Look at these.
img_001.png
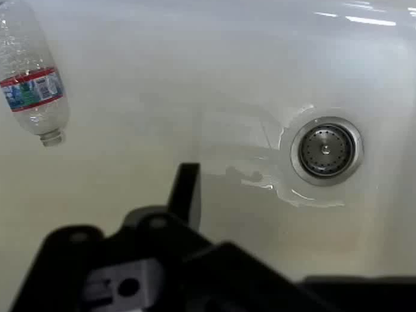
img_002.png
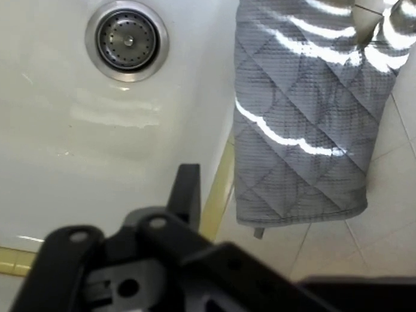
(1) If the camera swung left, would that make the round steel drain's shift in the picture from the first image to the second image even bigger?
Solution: no
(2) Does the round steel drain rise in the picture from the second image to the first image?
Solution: no
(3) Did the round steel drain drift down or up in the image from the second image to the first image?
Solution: down
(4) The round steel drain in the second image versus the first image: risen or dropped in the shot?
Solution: risen
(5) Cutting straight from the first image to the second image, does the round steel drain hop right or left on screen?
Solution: left
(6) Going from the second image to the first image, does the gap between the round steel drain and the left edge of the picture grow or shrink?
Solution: grow
